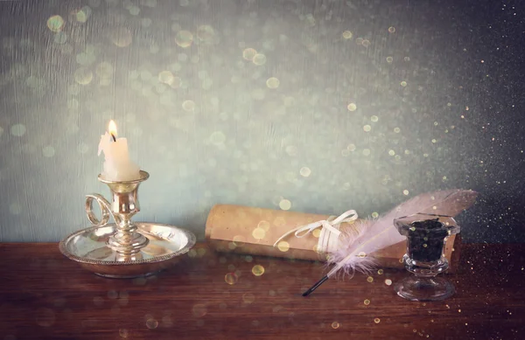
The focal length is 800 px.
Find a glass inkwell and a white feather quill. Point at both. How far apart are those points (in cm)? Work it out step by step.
Glass inkwell: pixel (425, 256), depth ≈ 78.0 cm
White feather quill: pixel (387, 231), depth ≈ 82.9 cm
Gap in the image plane ≈ 3.6 cm
Depth gap = 82.9 − 78.0 = 4.9 cm
Distance = √(gap in the image plane² + depth gap²) = √(3.6² + 4.9²) = 6.1 cm
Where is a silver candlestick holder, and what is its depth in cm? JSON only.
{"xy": [124, 237], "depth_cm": 84.7}
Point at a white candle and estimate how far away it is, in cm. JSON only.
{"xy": [116, 157], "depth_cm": 80.4}
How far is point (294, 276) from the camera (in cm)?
81.3
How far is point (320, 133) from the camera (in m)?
0.91
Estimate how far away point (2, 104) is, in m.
0.89
